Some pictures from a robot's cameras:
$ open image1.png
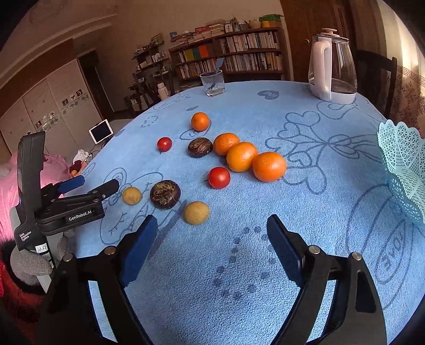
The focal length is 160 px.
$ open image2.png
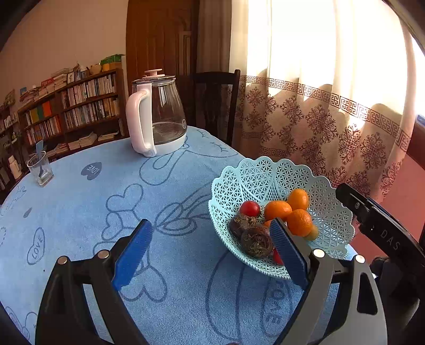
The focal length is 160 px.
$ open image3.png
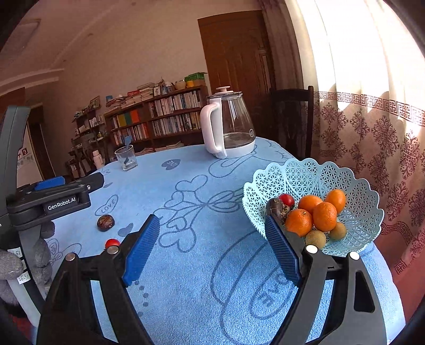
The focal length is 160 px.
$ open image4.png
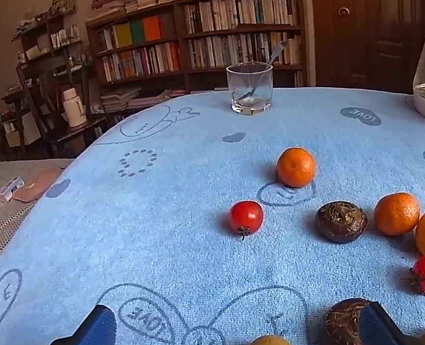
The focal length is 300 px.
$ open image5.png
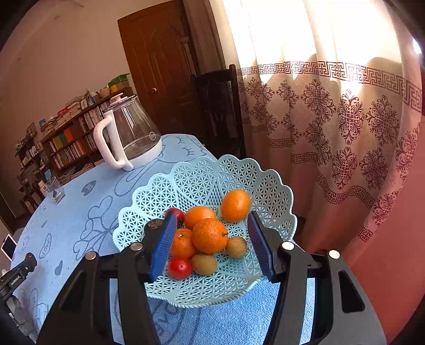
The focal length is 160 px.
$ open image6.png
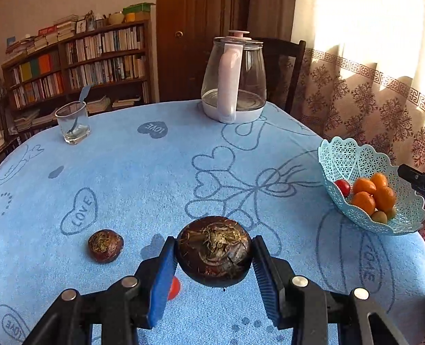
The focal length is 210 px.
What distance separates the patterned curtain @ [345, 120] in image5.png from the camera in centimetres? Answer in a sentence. I'd estimate 29.8 centimeters.
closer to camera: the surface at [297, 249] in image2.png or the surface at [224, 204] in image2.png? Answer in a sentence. The surface at [297, 249] in image2.png sits closer.
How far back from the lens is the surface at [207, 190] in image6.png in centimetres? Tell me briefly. Roughly 29.0 centimeters.
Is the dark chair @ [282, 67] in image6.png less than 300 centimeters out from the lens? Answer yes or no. yes
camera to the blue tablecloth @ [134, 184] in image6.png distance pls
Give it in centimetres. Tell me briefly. 29.4 centimeters.
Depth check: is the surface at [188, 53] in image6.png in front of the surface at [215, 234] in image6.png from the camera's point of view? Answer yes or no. no
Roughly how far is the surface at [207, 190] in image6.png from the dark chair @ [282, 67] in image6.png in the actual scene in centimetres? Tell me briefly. roughly 121.8 centimeters
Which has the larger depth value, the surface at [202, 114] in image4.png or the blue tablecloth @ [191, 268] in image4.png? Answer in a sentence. I think the surface at [202, 114] in image4.png.
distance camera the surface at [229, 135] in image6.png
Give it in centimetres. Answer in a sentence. The camera is 40.6 centimeters from the surface at [229, 135] in image6.png.
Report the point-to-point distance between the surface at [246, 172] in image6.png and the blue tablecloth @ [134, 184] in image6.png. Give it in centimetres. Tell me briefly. Estimated: 17.0 centimeters.
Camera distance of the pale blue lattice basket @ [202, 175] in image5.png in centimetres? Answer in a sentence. Its depth is about 26.4 centimeters.
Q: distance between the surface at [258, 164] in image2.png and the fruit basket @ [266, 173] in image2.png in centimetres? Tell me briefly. Close to 2.1 centimeters.
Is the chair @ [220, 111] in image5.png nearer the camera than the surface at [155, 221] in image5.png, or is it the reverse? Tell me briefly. The surface at [155, 221] in image5.png, I think.
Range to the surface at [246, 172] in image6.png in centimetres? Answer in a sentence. It's 32.2 centimeters away.
